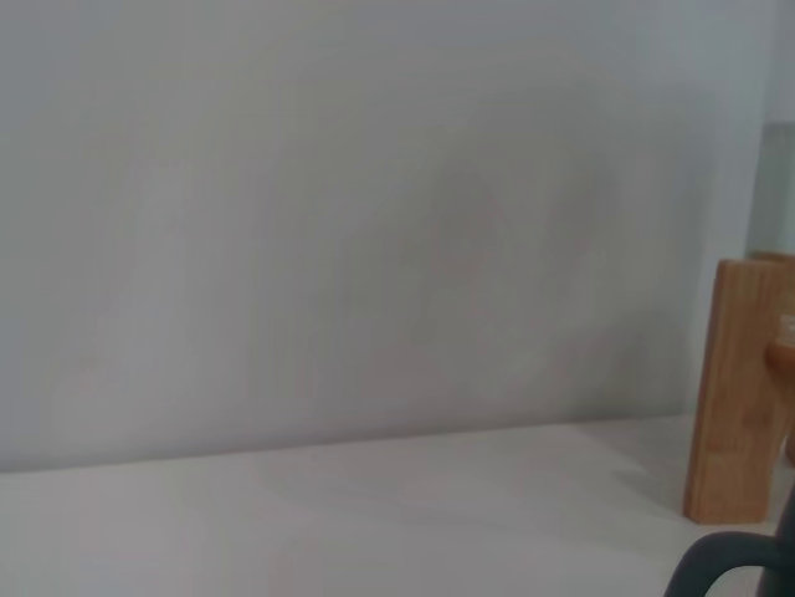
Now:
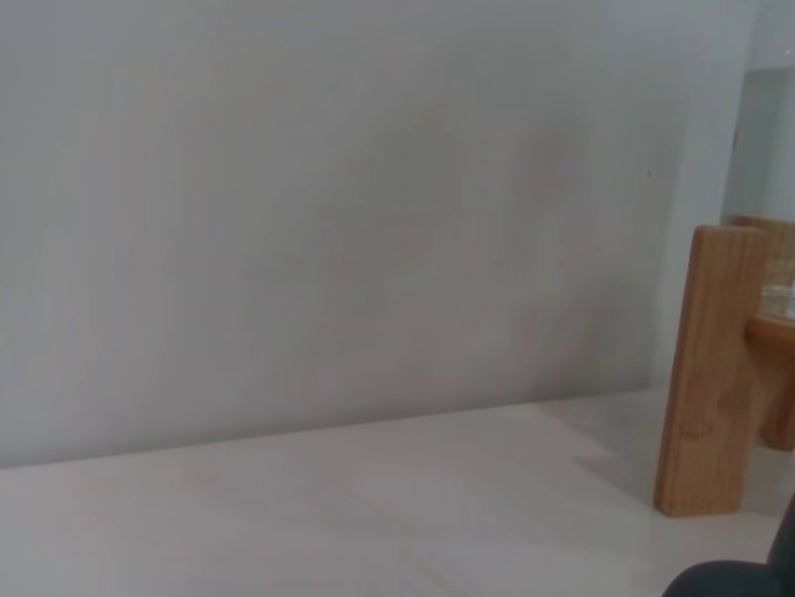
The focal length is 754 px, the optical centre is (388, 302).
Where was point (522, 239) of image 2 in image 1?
[560, 271]
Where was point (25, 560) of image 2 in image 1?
[131, 540]
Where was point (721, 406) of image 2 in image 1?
[744, 423]
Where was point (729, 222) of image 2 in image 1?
[751, 257]
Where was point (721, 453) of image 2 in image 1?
[745, 466]
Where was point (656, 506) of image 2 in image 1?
[685, 514]
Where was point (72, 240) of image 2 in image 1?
[167, 267]
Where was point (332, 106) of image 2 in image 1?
[391, 151]
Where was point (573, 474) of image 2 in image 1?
[608, 486]
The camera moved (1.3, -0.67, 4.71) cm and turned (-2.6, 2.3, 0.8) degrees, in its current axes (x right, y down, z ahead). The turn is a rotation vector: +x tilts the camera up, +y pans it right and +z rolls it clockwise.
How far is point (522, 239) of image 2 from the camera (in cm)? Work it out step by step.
Match in image 1: (560, 271)
Lens distortion: small
With the camera's turn undone = (560, 271) rotated by (2.6, -2.3, -0.8) degrees = (528, 235)
Parallax in x = 528 − 522 = 6 px, too small to triangulate
Estimated depth ≈ 51.2 cm
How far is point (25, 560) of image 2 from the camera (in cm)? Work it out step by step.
Match in image 1: (131, 540)
Lens distortion: small
With the camera's turn undone = (131, 540) rotated by (2.6, -2.3, -0.8) degrees = (104, 510)
Parallax in x = 104 − 25 = 79 px
Pixels from centre = 104 − 388 = -284 px
Depth = (focal length × move right − pixels from centre × move ahead) ÷ parallax = (754 × 1.3 − (-284) × 4.71) ÷ 79 = (980.2 − (-1337.64)) ÷ 79 = 2317.84 ÷ 79 = 29.3 cm
